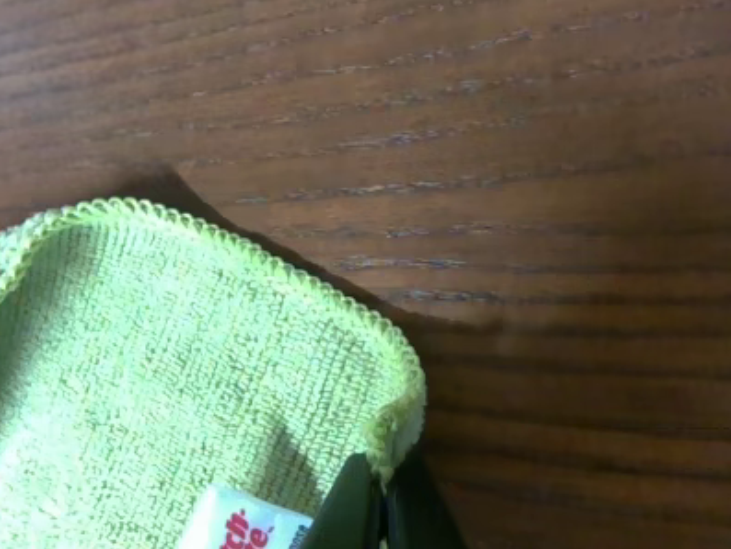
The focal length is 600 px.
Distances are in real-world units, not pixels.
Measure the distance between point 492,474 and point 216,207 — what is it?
73 mm

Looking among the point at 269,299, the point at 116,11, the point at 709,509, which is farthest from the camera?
the point at 116,11

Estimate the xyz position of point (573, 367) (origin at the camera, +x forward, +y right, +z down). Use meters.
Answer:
(0.094, 0.033, 0.015)

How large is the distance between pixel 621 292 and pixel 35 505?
121mm

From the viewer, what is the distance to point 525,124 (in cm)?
9.9

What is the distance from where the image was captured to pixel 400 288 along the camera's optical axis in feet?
0.348

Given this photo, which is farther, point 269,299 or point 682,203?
point 269,299

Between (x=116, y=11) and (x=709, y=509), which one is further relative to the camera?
(x=116, y=11)

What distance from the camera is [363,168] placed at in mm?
110

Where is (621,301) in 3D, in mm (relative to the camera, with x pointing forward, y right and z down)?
(92, 40, 4)

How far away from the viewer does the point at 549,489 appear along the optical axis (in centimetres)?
9.4

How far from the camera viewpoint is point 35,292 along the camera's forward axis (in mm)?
126

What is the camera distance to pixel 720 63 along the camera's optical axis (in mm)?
89

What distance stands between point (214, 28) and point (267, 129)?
27 millimetres

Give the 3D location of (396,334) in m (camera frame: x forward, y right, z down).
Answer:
(0.103, 0.006, 0.010)

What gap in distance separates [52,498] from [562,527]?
9.9cm

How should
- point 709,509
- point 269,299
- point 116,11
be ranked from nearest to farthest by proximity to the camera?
point 709,509 → point 269,299 → point 116,11

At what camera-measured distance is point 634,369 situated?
0.091 m

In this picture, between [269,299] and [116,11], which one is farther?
[116,11]

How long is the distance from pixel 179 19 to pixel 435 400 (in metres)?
0.096

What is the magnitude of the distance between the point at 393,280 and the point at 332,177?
23 millimetres

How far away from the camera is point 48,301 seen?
125mm

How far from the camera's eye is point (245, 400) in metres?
0.109
